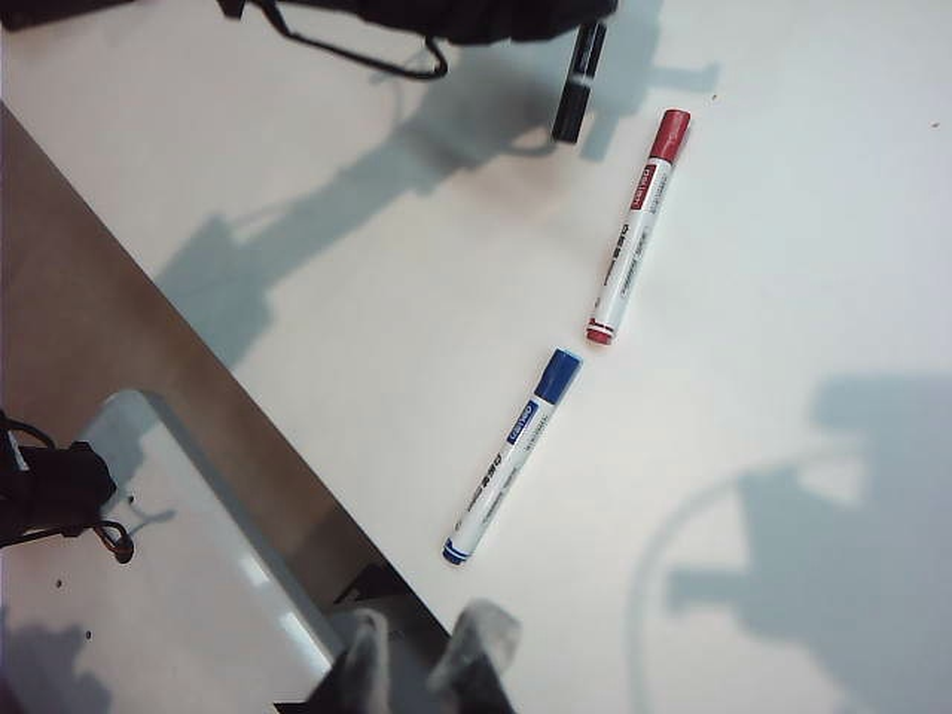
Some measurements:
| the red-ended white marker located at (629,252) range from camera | 39.8 centimetres |
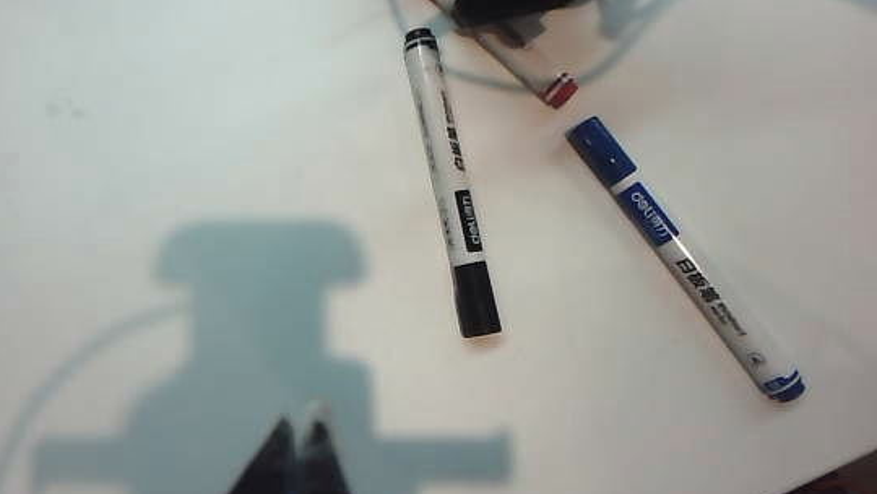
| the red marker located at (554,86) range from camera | 34.5 centimetres |
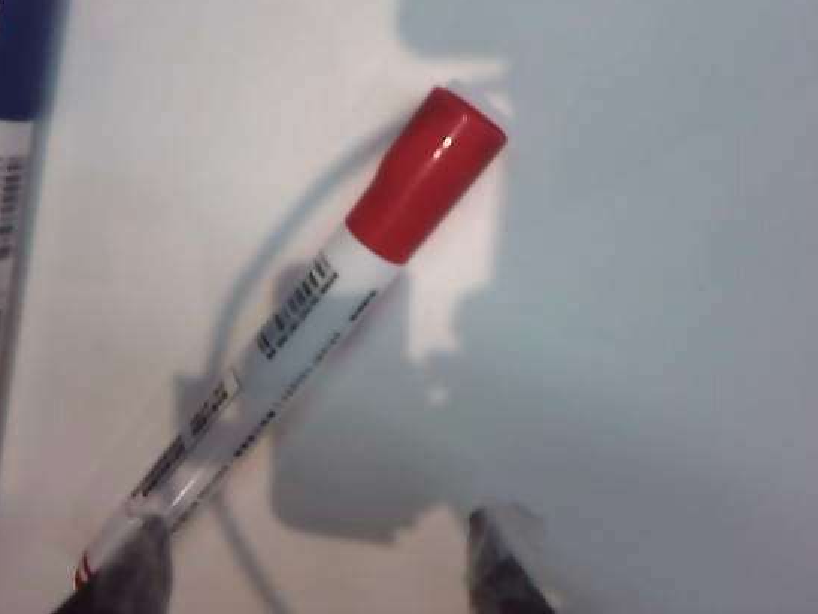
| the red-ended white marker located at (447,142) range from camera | 11.8 centimetres |
